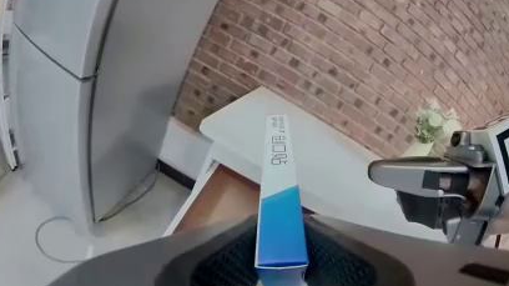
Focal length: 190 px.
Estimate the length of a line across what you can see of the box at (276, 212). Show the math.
True span ≈ 2.3 cm
Endpoints: (258, 212), (301, 212)
Span in the image = 301 - 258 = 43 px
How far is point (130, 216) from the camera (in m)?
0.720
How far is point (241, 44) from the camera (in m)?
0.834
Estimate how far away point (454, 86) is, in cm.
82.5
